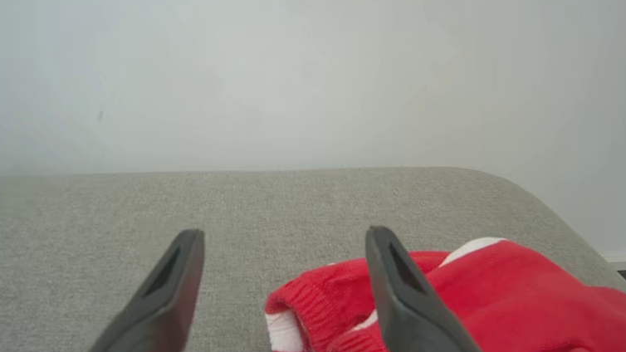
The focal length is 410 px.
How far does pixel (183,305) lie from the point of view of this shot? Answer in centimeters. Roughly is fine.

9

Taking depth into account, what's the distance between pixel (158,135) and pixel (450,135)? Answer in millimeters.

336

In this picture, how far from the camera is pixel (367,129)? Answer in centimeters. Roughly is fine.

48

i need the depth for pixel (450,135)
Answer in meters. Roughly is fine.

0.49

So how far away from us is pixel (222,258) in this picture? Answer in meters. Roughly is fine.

0.23

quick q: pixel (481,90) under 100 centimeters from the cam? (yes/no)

yes

